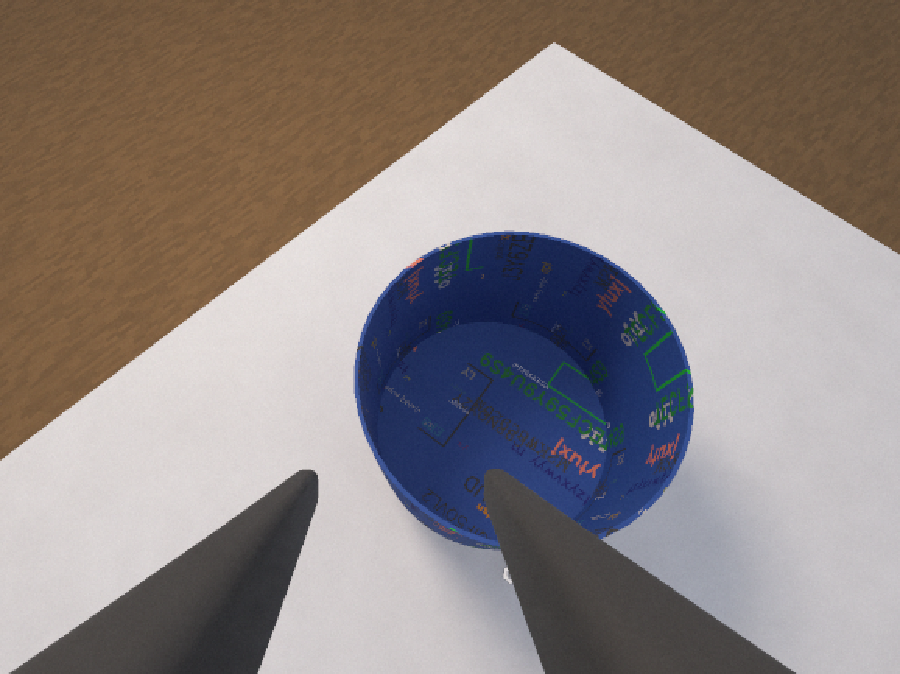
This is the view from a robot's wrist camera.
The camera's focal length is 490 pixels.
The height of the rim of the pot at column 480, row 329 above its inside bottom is 11.9 centimetres.
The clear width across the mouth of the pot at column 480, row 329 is 17.2 centimetres.
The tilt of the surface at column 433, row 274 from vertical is 0 deg.
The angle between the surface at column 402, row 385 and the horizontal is 0 deg.
